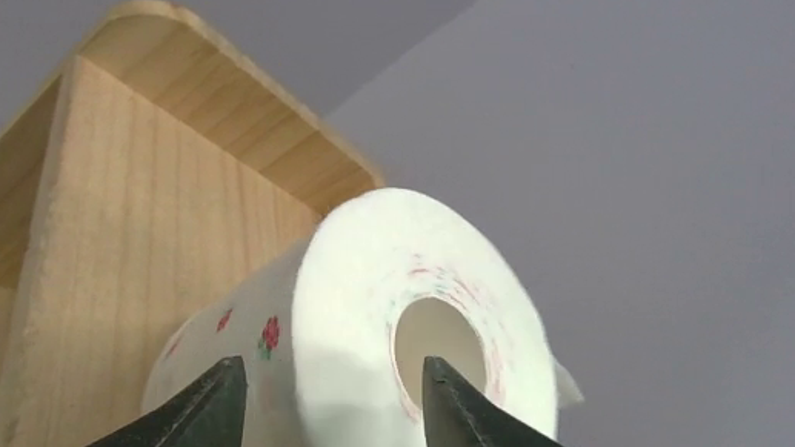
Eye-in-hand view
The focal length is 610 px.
Determine the left-right offset of the white paper towel roll from the fingertips.
right by 17 mm

What's the z-distance of the white paper towel roll from the camera?
167 mm

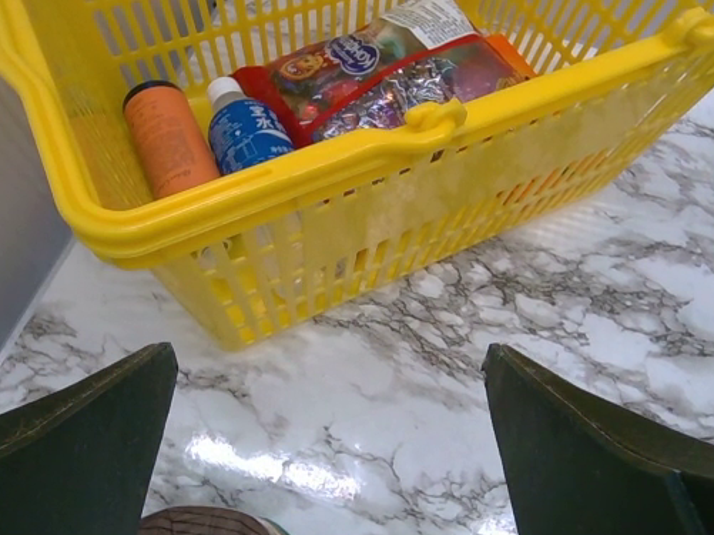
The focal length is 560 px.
Determine the left-right offset of the yellow basket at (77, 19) from the fingertips.
left by 195 mm

What's the z-distance of the yellow basket from the camera?
407 mm

